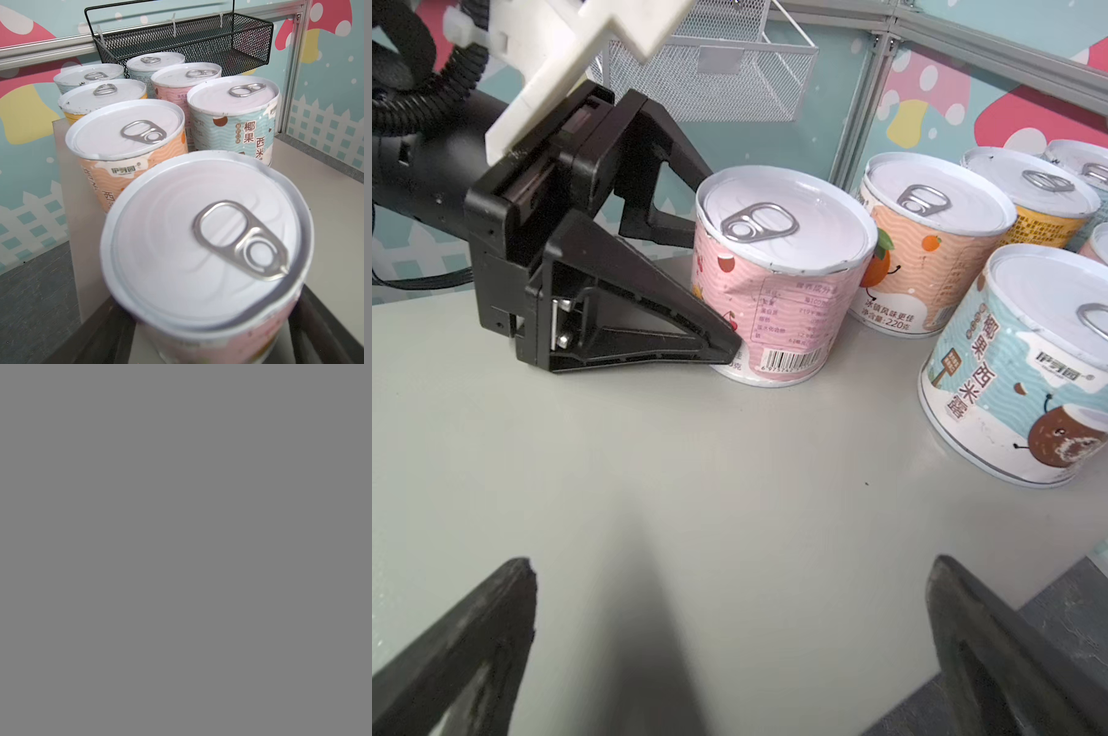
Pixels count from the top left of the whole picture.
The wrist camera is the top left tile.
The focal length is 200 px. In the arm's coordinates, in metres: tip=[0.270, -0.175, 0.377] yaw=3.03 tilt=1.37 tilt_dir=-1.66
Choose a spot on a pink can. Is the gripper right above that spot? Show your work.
Pink can: pixel (205, 239)
Where the gripper would land: (209, 292)
Gap right in the image ≈ 0.002 m
Gap up in the image ≈ -0.001 m
Image right, in the arm's axes = (cos(yaw), sin(yaw)) = (cos(3.03), sin(3.03)) = (-0.994, 0.111)
Image up, in the arm's axes = (-sin(yaw), cos(yaw)) = (-0.111, -0.994)
Move = gap right * image right + gap up * image up = 0.002 * (-0.994, 0.111) + (-0.001) * (-0.111, -0.994) = (-0.002, 0.001) m
Target = tip + move = (0.270, -0.175) + (-0.002, 0.001) = (0.268, -0.174) m
Length of the move = sqrt((-0.002)^2 + 0.001^2) = 0.002 m
Lined up (within 0.02 m)? 0.002 < 0.02, so yes
